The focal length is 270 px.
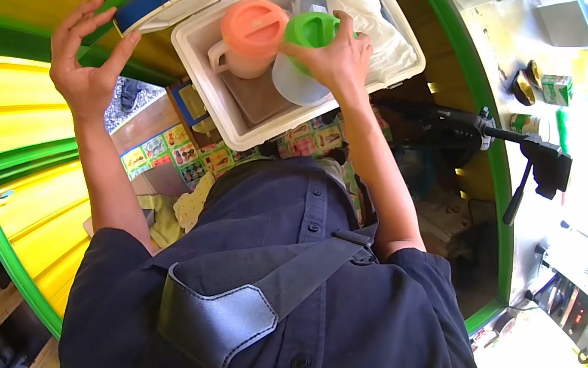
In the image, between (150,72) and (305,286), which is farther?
(150,72)

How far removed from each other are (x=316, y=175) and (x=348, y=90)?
0.135m

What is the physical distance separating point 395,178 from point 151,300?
12.95 inches

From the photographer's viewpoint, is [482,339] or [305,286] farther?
[482,339]

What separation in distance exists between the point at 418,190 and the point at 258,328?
4.626 feet

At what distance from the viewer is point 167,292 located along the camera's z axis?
0.521 ft

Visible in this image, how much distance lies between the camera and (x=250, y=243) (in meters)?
0.241

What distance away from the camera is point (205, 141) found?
85.2 cm

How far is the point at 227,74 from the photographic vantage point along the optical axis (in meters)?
0.671

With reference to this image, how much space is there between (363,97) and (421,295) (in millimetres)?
262

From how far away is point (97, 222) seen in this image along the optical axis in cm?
30.9

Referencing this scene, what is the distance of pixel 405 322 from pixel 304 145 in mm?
1194

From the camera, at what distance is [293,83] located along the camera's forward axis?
477 millimetres

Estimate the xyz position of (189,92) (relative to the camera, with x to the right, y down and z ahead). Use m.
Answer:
(-0.240, -0.218, 0.565)

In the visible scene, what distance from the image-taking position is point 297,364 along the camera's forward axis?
14.5 centimetres

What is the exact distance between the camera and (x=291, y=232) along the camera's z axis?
27.8cm

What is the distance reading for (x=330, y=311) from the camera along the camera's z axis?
0.186 meters

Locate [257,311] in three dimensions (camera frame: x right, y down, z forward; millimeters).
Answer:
(-24, 91, 173)

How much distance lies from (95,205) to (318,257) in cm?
30.9

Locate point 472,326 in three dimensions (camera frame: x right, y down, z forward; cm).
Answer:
(64.7, 47.6, 67.1)
